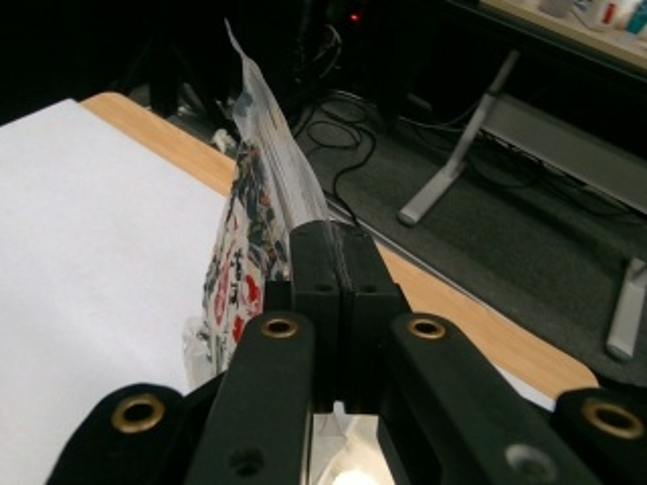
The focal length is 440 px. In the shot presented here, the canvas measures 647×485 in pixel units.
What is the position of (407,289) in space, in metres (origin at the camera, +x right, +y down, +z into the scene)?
(0.099, 0.057, 0.534)

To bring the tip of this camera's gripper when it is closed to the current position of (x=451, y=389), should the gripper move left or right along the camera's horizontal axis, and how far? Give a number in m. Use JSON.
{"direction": "right", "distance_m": 0.018}

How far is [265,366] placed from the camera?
0.06 m

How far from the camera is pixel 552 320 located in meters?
1.41

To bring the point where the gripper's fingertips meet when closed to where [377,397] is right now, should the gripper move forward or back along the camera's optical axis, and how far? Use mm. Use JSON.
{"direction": "back", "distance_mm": 28}

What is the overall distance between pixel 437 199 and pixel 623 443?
5.450ft

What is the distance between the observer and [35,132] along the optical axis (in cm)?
54.8

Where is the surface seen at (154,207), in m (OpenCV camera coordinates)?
(-0.203, -0.043, 0.513)

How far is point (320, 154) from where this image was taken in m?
1.69

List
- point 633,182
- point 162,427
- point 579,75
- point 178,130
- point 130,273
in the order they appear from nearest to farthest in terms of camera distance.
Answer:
point 162,427
point 130,273
point 178,130
point 579,75
point 633,182

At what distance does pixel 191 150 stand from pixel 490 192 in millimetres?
1425

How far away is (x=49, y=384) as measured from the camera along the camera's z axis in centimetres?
36.0

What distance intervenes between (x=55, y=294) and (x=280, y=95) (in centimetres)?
146.0

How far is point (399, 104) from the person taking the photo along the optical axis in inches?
66.10

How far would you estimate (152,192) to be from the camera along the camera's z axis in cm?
52.6

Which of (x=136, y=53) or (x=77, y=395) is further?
(x=136, y=53)

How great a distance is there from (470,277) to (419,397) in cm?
145.8

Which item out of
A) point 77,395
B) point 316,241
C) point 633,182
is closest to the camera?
point 316,241

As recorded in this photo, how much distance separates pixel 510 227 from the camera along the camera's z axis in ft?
5.43

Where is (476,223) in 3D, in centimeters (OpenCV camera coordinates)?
(54.6, -7.0, 162.9)

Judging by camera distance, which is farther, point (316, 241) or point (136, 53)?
point (136, 53)

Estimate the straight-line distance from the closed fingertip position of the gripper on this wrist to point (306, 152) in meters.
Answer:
1.61

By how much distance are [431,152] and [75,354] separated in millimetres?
1696

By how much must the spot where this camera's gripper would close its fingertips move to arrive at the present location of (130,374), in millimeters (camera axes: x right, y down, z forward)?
(-174, 111, 269)

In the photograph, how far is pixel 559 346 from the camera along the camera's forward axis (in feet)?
4.42

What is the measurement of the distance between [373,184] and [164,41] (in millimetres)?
882

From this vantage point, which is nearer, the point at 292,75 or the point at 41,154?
the point at 41,154
